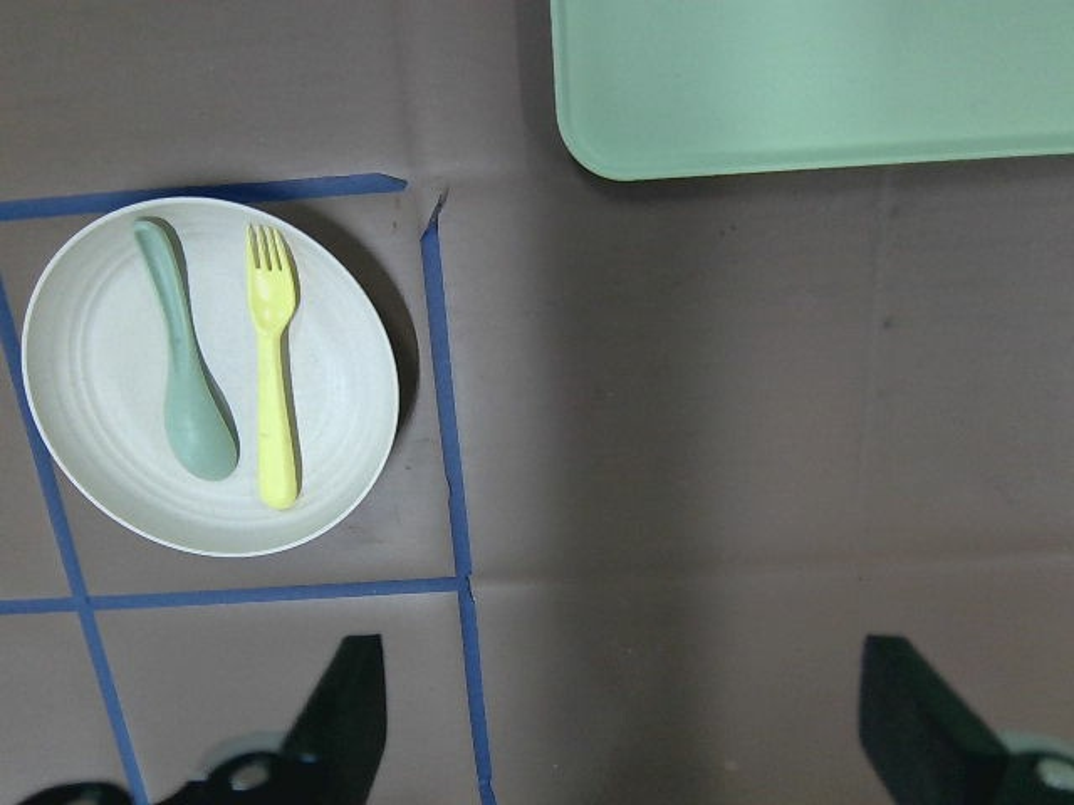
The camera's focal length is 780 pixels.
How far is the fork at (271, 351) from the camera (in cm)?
44.3
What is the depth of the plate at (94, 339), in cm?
40.4
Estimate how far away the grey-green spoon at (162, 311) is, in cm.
43.9
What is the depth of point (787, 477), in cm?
46.2
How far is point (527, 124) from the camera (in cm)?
40.0
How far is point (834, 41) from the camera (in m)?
0.385
